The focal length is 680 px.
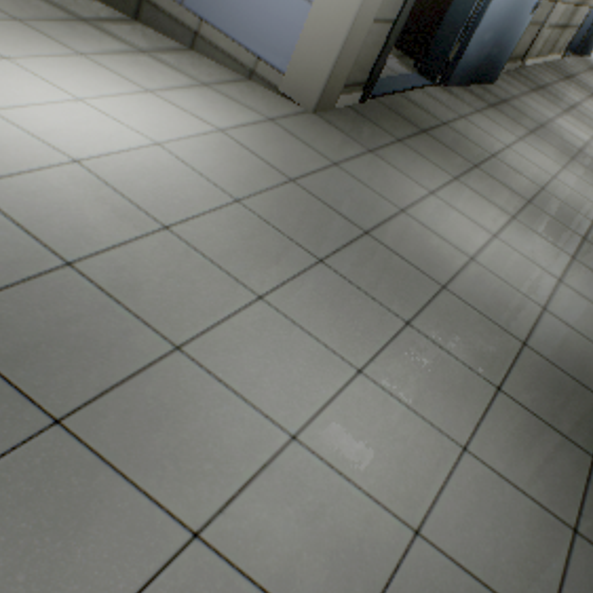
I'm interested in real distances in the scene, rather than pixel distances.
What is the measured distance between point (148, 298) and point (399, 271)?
1.36 metres

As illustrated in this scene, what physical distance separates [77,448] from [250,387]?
0.61 meters

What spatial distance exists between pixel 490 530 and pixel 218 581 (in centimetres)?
98

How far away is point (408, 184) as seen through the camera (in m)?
4.29

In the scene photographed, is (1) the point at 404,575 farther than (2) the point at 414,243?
No

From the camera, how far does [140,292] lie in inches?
99.4

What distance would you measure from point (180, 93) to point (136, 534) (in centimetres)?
292

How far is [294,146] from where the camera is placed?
13.2ft

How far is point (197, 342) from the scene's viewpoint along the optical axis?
2.43 metres

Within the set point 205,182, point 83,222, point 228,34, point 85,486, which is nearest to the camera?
point 85,486

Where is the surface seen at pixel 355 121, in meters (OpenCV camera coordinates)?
(0.45, -1.24, 4.79)

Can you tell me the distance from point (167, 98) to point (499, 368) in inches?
94.2

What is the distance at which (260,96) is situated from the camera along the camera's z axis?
4523mm

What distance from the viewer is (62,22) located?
4521 mm

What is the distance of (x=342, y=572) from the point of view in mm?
1912

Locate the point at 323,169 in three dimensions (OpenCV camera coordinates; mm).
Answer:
(185, -736, 3947)

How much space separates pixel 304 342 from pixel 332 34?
8.17ft

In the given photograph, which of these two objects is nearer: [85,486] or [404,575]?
[85,486]

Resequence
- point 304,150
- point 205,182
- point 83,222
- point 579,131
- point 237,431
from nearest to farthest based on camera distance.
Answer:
point 237,431, point 83,222, point 205,182, point 304,150, point 579,131

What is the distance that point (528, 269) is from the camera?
158 inches

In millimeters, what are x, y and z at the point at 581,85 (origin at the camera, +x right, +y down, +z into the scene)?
(4656, -3430, 10409)

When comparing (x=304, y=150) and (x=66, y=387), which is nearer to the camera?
(x=66, y=387)

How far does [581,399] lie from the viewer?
10.1 feet
